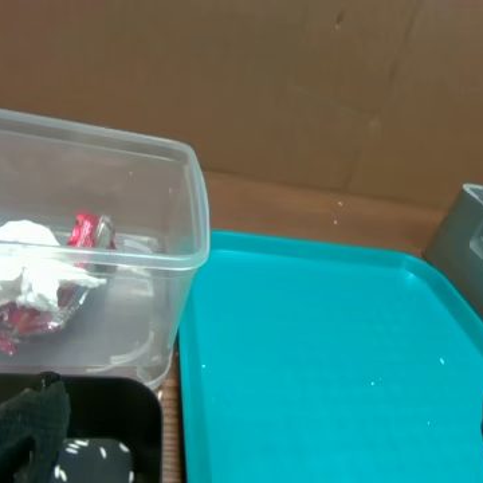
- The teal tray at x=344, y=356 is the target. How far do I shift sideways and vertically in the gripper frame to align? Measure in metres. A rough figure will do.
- right by 0.06 m; down by 0.17 m
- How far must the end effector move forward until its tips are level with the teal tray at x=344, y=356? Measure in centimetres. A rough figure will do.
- 21 cm
